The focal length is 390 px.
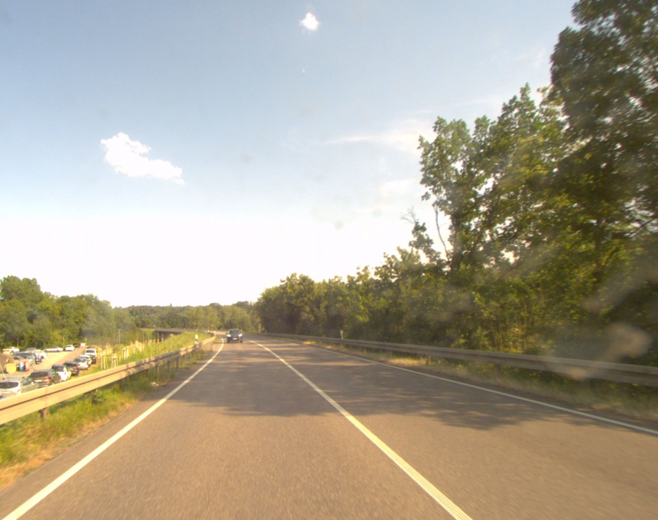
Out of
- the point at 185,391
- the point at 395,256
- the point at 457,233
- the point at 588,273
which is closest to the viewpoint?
the point at 185,391

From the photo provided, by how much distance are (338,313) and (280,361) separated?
1921cm

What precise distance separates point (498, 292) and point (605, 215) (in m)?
5.79

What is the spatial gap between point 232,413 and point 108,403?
9.69 feet

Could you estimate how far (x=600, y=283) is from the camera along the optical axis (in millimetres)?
12097

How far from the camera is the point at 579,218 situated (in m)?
12.8

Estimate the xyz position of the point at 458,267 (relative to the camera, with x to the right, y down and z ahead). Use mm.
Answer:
(5932, 527, 20560)

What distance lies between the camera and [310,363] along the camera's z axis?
17.0 m

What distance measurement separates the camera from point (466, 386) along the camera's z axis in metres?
10.6

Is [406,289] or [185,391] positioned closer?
[185,391]

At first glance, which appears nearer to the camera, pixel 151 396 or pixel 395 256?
pixel 151 396

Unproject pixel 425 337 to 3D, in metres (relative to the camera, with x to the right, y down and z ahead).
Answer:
(4.44, 3.79, 19.63)

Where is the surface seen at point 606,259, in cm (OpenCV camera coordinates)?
(761, 18, 1303)

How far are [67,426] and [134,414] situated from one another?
63.4 inches

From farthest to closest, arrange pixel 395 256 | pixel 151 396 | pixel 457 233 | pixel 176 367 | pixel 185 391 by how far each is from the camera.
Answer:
pixel 395 256 → pixel 457 233 → pixel 176 367 → pixel 185 391 → pixel 151 396

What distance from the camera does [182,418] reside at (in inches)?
261

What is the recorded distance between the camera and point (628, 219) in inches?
427

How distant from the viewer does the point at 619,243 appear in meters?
11.1

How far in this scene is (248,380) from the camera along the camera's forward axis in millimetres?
11607

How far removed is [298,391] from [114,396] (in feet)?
15.0

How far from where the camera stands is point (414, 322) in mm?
22775

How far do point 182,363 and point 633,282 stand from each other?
632 inches
